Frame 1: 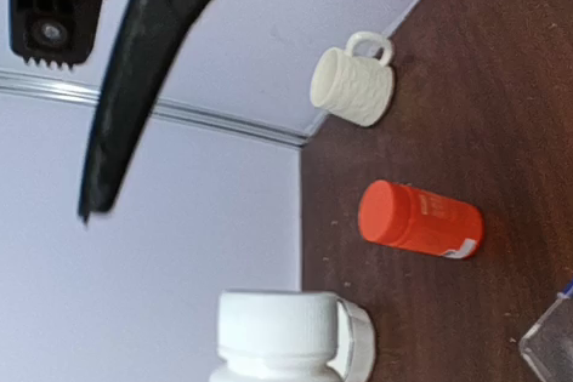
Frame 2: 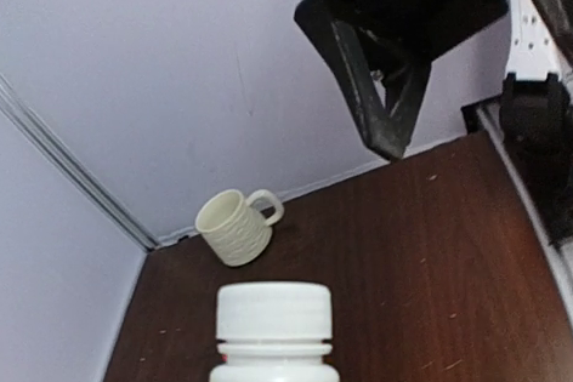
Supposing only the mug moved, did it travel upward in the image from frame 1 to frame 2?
No.

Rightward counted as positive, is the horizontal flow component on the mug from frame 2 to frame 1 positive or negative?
Positive.

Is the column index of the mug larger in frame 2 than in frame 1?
No.

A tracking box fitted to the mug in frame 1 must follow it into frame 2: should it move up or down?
Down.

